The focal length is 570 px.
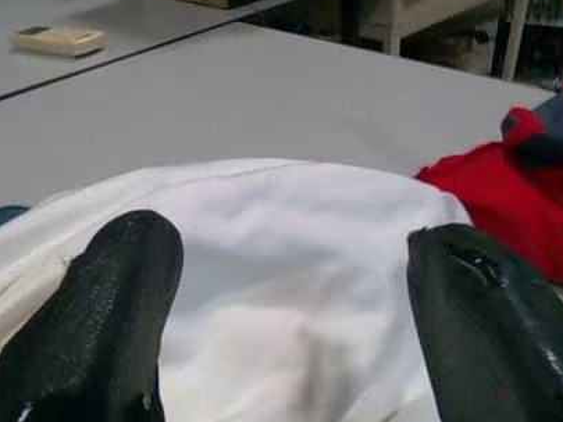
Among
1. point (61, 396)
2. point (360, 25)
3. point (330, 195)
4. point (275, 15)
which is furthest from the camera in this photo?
point (360, 25)

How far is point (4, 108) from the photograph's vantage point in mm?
535

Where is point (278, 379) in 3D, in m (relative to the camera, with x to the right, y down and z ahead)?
(-0.001, 0.042, 0.140)

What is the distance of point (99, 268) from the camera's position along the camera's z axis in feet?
0.25

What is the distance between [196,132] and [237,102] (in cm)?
6.8

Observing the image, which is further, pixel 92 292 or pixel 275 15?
pixel 275 15

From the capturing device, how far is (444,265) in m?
0.09

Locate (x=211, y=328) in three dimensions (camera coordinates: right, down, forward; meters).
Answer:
(-0.018, 0.030, 0.144)

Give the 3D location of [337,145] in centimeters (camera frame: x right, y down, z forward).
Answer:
(4.1, -5.0, 43.2)

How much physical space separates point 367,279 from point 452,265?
0.279 feet

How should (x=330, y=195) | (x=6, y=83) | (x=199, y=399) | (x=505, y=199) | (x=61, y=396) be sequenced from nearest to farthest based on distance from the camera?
(x=61, y=396) → (x=199, y=399) → (x=330, y=195) → (x=505, y=199) → (x=6, y=83)

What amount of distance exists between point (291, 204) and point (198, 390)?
0.207ft

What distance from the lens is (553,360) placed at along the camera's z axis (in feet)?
0.21

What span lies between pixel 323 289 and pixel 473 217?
6.76 inches

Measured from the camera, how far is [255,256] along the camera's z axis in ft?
0.51

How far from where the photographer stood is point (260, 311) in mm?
151

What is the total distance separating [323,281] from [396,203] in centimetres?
5.0

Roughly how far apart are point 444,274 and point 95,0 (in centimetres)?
90.6

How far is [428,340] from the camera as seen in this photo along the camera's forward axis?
95 mm

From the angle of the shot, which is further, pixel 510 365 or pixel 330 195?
pixel 330 195

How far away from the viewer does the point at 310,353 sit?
0.486ft

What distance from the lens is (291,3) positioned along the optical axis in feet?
2.66

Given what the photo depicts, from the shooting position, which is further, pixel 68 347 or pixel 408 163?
pixel 408 163
